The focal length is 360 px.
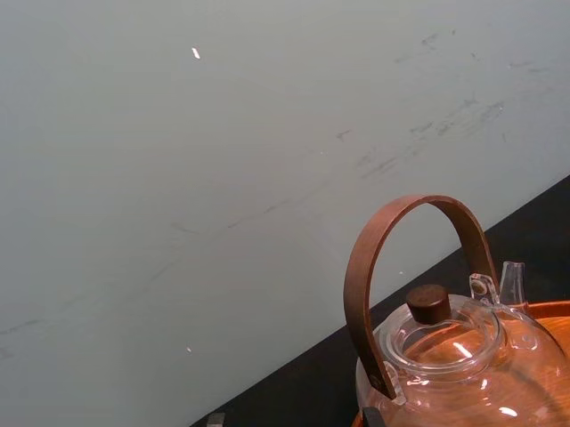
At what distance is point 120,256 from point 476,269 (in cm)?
32.9

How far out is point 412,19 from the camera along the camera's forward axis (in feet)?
1.393

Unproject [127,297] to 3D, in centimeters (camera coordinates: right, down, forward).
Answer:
(-17.0, 8.9, 37.3)

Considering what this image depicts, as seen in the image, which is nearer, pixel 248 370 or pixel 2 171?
pixel 2 171

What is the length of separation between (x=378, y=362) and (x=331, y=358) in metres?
0.211

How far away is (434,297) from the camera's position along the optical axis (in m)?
0.206

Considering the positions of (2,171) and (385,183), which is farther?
(385,183)

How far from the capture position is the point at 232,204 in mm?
390

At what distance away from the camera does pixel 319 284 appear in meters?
0.432

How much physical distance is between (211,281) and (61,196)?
0.174 metres

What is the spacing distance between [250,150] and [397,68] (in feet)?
0.690

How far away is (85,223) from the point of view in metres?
0.354

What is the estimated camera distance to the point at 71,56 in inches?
13.10

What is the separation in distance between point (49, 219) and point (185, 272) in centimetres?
14.3

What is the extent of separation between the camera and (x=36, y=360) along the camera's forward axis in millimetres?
359

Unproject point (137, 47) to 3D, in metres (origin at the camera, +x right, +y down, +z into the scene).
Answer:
(-0.148, -0.164, 0.345)

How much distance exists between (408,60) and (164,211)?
1.116 feet

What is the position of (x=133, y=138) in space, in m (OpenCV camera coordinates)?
(-0.156, -0.076, 0.355)

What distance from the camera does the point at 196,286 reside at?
1.285ft

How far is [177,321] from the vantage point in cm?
39.1
